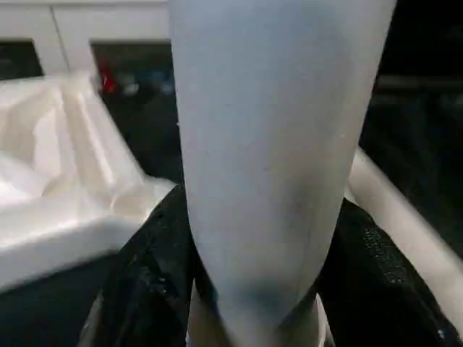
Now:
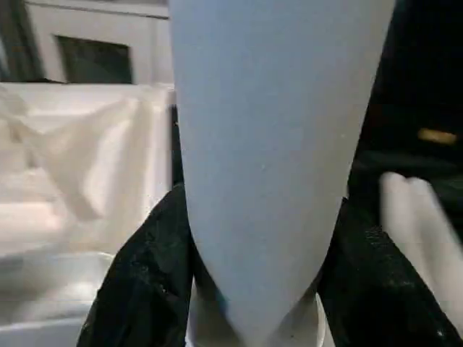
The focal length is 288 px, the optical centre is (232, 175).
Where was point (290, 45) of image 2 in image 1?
out of view
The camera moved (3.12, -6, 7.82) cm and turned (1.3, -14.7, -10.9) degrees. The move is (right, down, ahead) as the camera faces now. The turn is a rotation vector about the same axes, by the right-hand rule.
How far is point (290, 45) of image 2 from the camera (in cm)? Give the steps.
Same point in image 1: out of view, so can't triangulate
Depth by eye ≈ 4.2 cm
